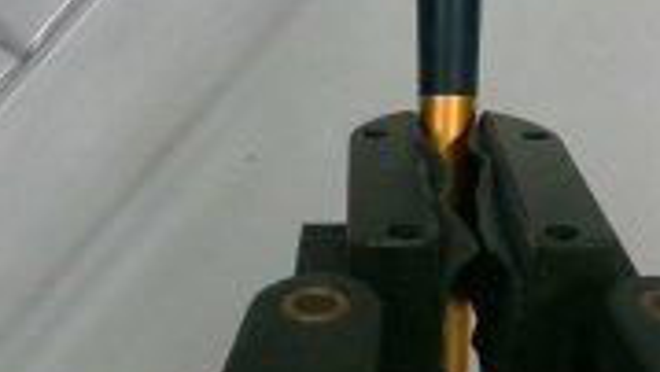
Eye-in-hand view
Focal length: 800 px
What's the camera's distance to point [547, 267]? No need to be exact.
8 cm
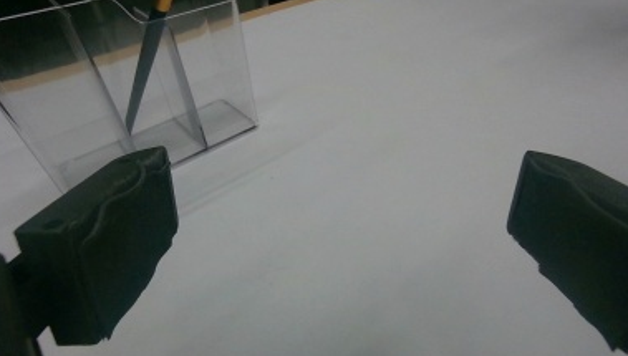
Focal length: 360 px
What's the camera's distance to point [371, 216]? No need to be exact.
19 cm
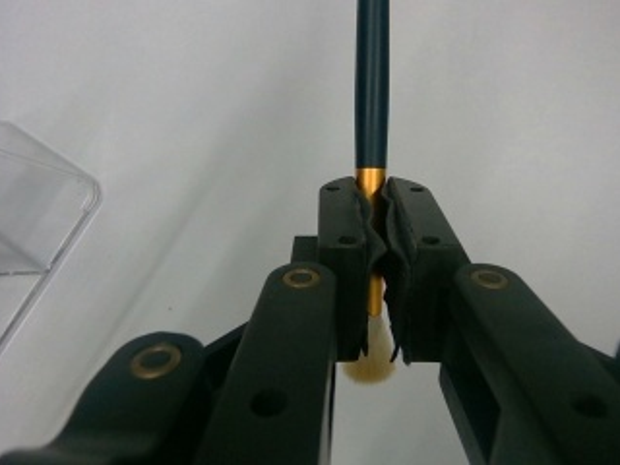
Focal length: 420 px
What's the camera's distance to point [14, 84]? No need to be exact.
20 cm
